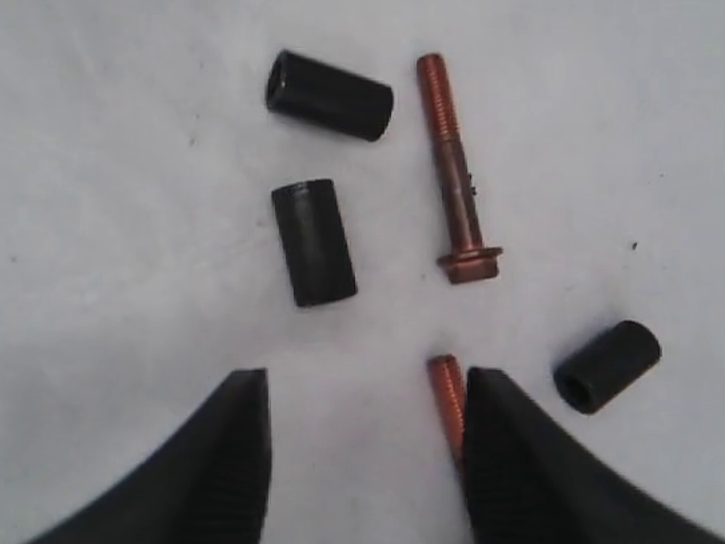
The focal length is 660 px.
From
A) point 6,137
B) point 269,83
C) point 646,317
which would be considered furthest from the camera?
point 646,317

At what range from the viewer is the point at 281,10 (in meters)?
0.183

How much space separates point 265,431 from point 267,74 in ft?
0.348

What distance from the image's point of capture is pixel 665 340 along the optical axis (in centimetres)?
23.4

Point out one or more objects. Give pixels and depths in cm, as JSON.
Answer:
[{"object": "black sleeve", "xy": [314, 242], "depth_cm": 17.0}, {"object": "copper bolt", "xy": [459, 171], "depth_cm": 19.3}]

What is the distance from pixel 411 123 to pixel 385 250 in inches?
1.57

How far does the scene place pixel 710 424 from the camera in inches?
9.48

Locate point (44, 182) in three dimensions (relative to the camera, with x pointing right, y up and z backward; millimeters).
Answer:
(-75, 21, -156)

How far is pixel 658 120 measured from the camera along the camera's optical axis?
0.784 feet

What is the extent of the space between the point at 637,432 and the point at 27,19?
0.218 meters

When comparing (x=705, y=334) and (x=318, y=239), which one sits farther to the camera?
(x=705, y=334)

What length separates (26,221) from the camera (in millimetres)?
154

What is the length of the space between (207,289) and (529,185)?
10.9cm

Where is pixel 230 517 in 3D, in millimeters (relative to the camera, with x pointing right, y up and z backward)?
(-18, -33, -91)

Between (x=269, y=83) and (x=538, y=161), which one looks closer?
(x=269, y=83)

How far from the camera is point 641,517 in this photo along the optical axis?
2.88 inches

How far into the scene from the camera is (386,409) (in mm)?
189

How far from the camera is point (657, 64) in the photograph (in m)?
0.240
